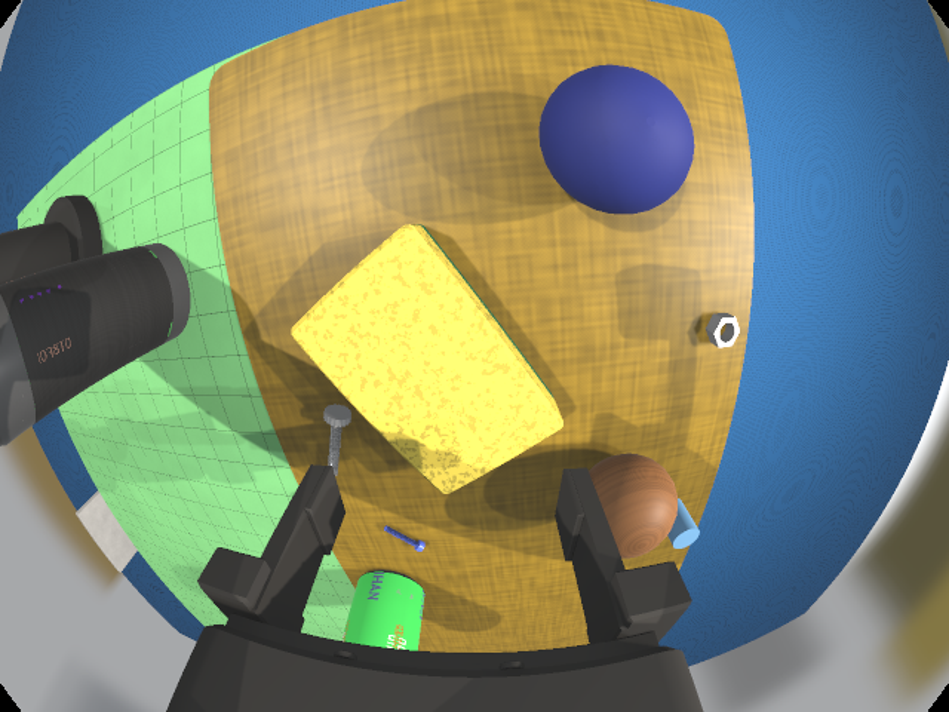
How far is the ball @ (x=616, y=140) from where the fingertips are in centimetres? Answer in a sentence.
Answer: The straight-line distance between the gripper tips and the ball @ (x=616, y=140) is 12.4 cm.
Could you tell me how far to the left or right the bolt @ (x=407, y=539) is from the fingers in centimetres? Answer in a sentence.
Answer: I need to move sideways to line up with the bolt @ (x=407, y=539), and the move is 3.4 cm to the left.
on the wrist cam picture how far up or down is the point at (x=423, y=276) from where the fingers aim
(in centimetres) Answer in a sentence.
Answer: In the wrist view, the vertical jog that puts the tool tip in line with the point at (x=423, y=276) is 6.7 cm up.
